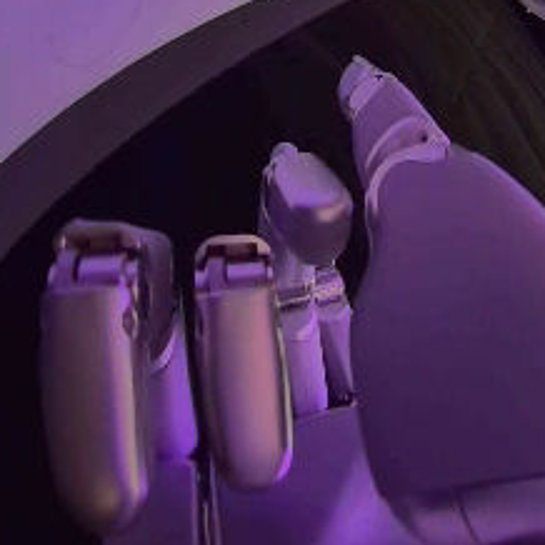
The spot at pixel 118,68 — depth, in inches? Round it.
9

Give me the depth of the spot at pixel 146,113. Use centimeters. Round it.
31

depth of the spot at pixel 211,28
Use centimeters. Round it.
29

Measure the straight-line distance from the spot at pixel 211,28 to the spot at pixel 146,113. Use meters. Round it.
0.09

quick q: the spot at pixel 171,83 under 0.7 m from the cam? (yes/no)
Yes

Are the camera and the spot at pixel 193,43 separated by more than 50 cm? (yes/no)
No

